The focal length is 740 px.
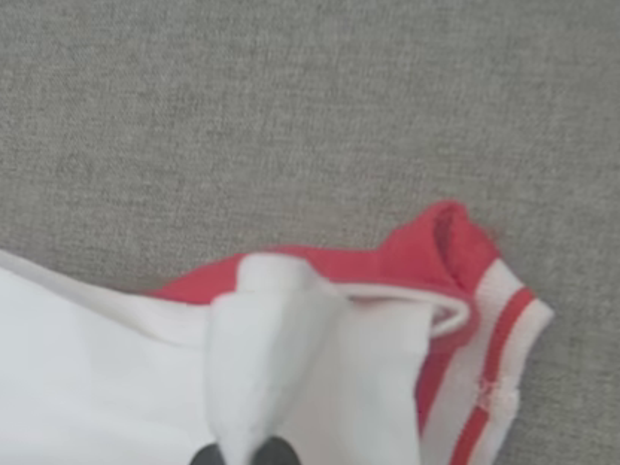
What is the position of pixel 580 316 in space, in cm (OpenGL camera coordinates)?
(5.2, -1.7, -14.7)

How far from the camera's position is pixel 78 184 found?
185 millimetres

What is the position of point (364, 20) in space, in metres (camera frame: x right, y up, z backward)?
(0.012, 0.047, -0.177)

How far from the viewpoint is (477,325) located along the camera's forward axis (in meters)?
0.145

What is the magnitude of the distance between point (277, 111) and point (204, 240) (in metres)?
0.034

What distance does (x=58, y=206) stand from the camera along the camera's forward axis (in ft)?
0.607

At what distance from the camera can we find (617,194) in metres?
0.152

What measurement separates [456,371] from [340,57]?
0.251 feet

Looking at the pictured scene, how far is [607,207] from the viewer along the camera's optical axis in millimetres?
152

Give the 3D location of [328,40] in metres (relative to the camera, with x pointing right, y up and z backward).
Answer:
(0.004, 0.043, -0.177)

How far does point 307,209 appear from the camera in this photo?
16.6 cm

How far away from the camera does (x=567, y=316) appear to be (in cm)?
14.8

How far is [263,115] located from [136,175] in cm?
3.4

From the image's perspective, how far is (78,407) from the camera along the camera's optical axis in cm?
10.8

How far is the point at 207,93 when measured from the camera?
182 mm

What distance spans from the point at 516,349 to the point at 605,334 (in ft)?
0.057

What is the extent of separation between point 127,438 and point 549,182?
99mm
